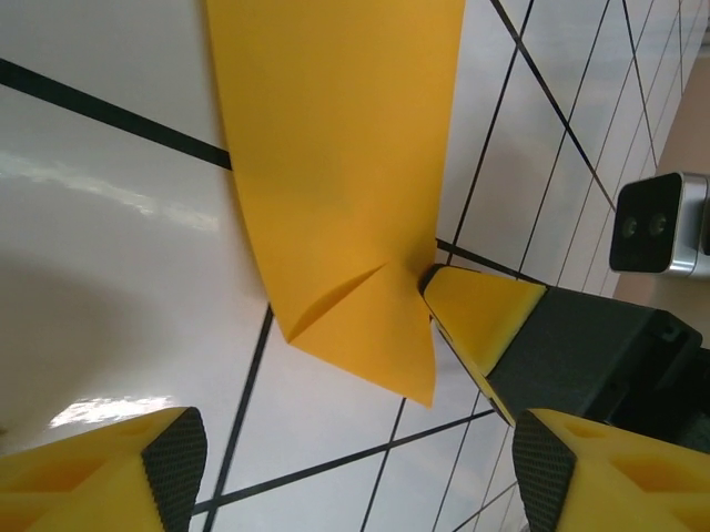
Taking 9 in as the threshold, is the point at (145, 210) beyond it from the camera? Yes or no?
no

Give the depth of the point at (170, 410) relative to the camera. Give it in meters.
0.087 m

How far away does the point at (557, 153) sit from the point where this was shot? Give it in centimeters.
27.9 cm

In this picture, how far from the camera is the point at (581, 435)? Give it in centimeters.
7.7 cm

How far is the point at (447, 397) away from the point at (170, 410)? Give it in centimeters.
19.4 cm

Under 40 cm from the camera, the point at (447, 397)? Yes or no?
yes

